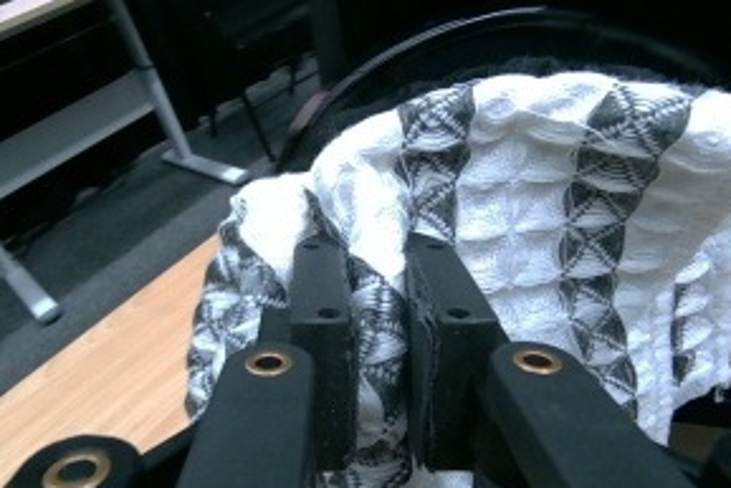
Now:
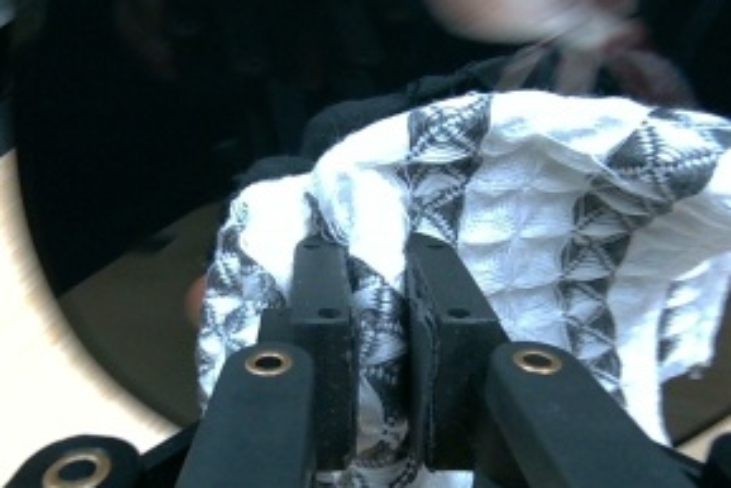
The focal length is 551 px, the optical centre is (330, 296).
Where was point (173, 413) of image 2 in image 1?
out of view
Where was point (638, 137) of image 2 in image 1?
moved
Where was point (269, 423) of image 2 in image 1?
on the gripper
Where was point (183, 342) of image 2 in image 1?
out of view
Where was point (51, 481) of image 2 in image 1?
on the gripper
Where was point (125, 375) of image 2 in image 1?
out of view
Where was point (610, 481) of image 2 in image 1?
on the gripper
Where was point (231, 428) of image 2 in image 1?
on the gripper
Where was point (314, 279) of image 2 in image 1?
on the gripper
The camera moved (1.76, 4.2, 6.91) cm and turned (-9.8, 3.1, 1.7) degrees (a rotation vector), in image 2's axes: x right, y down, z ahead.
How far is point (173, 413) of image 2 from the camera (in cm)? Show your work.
Match in image 1: out of view, so can't triangulate
Estimated depth ~ 23.6 cm
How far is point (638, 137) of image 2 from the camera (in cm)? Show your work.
Match in image 1: it moved, so can't triangulate
Estimated depth ~ 9.6 cm
